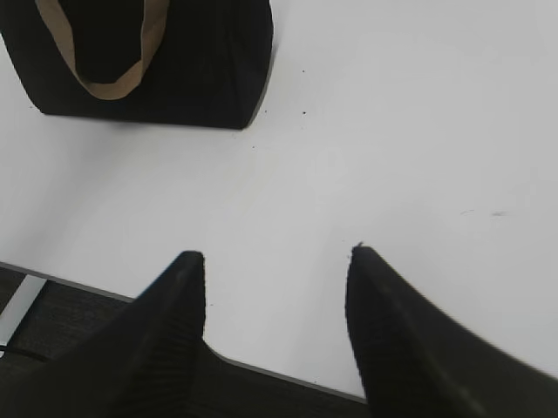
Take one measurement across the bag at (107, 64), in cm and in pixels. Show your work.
True size ≈ 27.6 cm
Edge pixels: (14, 64), (268, 64)
Apparent size = 268 - 14 = 254 px
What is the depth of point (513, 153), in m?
0.413
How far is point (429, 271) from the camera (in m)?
0.344
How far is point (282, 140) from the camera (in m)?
0.449
